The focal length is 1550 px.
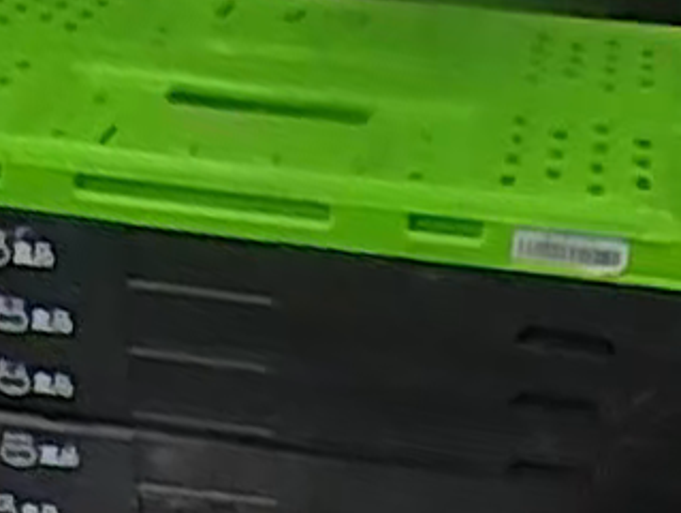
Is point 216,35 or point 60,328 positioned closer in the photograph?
point 60,328

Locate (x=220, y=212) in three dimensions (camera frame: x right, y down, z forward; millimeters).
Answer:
(-62, -23, 811)

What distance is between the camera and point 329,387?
0.827 meters

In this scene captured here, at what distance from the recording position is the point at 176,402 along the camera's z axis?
0.844 meters

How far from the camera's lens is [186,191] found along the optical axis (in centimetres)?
81.3

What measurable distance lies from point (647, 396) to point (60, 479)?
0.329m

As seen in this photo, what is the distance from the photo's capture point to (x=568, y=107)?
940mm

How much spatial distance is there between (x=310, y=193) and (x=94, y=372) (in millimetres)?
156

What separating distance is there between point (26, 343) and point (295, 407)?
0.150 meters

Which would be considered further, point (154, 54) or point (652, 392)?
point (154, 54)

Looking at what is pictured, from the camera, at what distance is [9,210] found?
806mm

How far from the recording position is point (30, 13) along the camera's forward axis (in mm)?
1013

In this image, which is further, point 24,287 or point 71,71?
point 71,71

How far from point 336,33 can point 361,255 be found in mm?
279

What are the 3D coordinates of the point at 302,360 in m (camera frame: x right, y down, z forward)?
(-0.020, 0.055, 0.820)

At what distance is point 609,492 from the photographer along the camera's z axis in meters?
0.843

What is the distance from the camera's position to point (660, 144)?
91.9 cm

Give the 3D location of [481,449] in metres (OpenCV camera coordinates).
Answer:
(0.076, 0.104, 0.834)

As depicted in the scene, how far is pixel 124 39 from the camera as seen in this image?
98.4 cm

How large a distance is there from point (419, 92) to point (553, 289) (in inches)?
7.23

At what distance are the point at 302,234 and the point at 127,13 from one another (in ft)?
0.938
